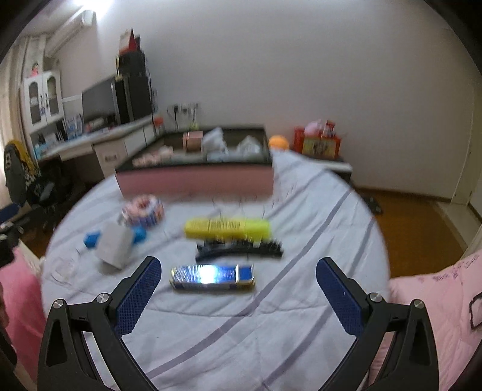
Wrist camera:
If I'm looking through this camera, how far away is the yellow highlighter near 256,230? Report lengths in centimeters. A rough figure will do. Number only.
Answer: 20
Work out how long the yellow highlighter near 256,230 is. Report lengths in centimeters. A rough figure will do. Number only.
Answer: 10
